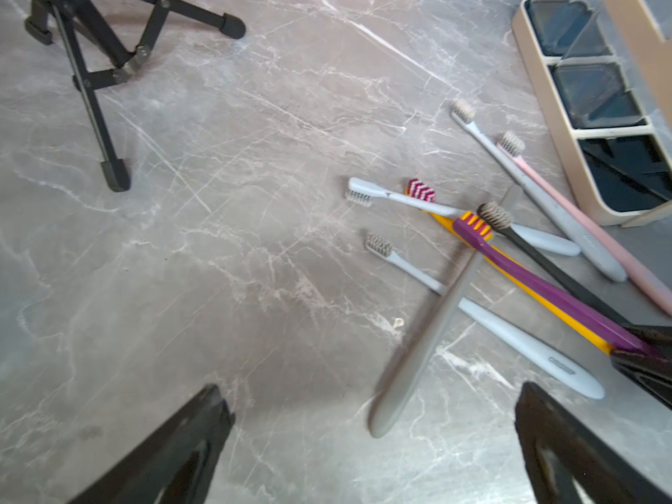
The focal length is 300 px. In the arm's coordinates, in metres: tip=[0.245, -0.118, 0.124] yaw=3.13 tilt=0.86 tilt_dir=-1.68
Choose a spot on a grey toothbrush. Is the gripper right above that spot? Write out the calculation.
Grey toothbrush: pixel (392, 401)
Going straight down, the gripper lands at: (353, 379)
Error right in the picture: about 0.025 m
Error up in the picture: about -0.013 m
Picture right, in the arm's axes = (cos(yaw), sin(yaw)) = (cos(3.13), sin(3.13)) = (-1.000, 0.012)
Picture up, in the arm's axes = (-sin(yaw), cos(yaw)) = (-0.012, -1.000)
Move = error right * picture right + error up * picture up = 0.025 * (-1.000, 0.012) + (-0.013) * (-0.012, -1.000) = (-0.025, 0.013) m
Target = tip + move = (0.245, -0.118) + (-0.025, 0.013) = (0.220, -0.105) m
Distance to move = sqrt((-0.025)^2 + 0.013^2) = 0.028 m
Lined up (within 0.02 m)? 0.028 >= 0.02, so no
